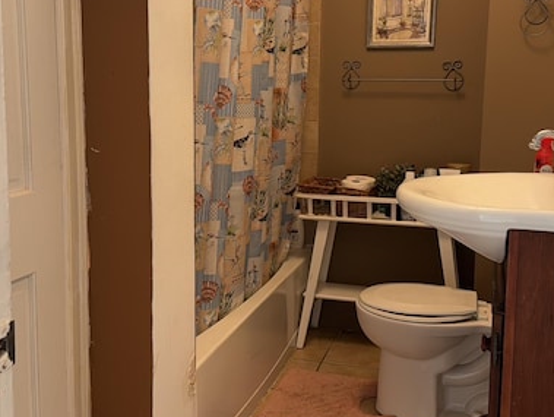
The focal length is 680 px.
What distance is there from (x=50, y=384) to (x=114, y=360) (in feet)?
0.57

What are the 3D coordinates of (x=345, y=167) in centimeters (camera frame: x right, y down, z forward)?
(33, -20, 327)

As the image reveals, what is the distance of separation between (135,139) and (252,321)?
110 cm

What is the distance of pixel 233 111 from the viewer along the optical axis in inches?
90.5

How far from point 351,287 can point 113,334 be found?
1.79 meters

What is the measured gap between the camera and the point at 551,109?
2666mm

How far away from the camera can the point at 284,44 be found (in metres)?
2.79

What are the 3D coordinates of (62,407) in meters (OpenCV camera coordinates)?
(-0.51, 0.47, 1.61)

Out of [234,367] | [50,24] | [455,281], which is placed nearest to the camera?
[50,24]

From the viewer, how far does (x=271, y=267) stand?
290 centimetres

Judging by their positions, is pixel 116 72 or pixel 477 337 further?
pixel 477 337

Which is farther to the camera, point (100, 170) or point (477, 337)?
point (477, 337)

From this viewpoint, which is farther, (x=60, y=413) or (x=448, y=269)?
(x=448, y=269)

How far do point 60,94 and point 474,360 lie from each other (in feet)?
5.64

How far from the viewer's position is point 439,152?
10.2ft

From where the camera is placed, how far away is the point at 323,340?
3282mm

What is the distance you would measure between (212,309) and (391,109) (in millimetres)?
1378

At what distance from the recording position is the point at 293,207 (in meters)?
3.11

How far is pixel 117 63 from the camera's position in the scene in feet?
5.06

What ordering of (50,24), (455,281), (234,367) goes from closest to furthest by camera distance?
(50,24) < (234,367) < (455,281)

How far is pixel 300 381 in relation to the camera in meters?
2.83

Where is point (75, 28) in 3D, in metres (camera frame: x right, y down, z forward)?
(-0.46, -0.41, 1.52)

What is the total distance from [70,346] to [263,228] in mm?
1205
